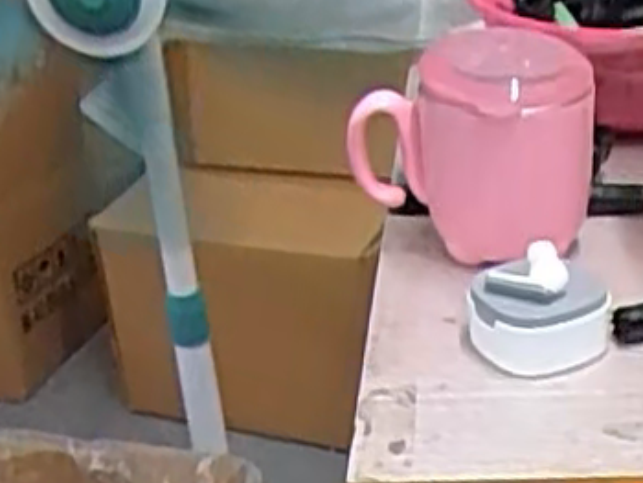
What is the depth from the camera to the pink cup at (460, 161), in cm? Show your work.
Opposite edges: (346, 145), (592, 145)
Actual size across the line of sight ≈ 11.7 cm
Size in pixels = 592 − 346 = 246 px
Focal length ≈ 1230 px
Depth = focal length × actual size / size in pixels = 1230 × 11.7 / 246 = 58.5 cm
